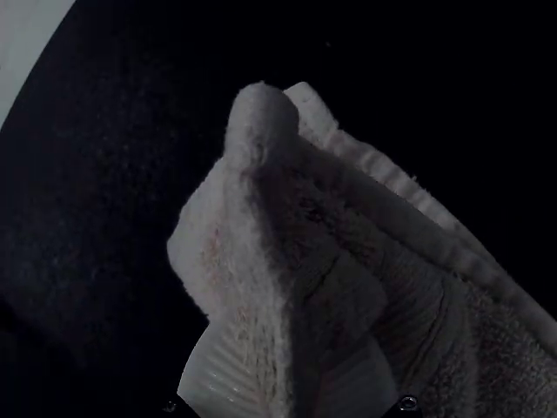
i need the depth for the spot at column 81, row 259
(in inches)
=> 10.5 inches
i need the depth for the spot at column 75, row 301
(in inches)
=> 10.3 inches
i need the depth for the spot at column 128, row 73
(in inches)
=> 11.3 inches
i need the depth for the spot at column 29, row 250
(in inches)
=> 12.1 inches
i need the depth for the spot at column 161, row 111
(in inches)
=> 10.1 inches
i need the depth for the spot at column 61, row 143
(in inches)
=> 12.4 inches
